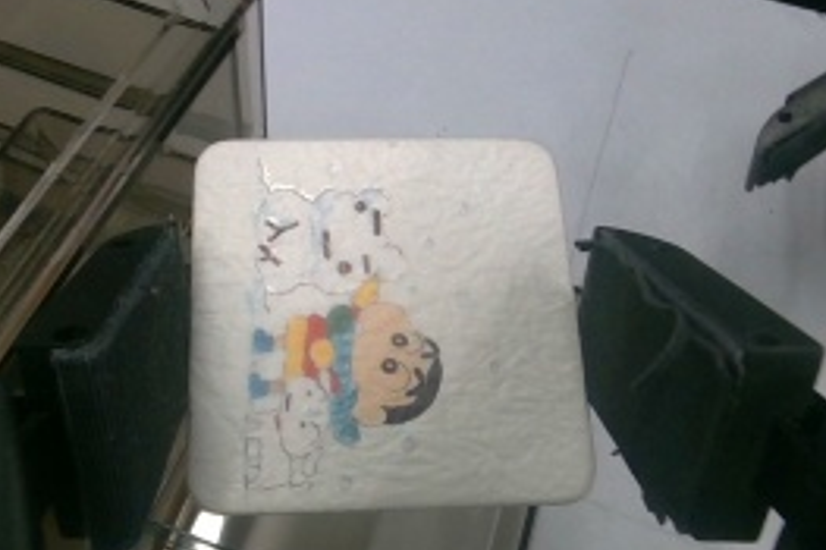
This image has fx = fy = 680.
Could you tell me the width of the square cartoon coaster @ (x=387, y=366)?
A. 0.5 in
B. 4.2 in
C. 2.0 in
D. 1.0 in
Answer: C
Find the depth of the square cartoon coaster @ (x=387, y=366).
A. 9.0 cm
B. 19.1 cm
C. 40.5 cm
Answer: A
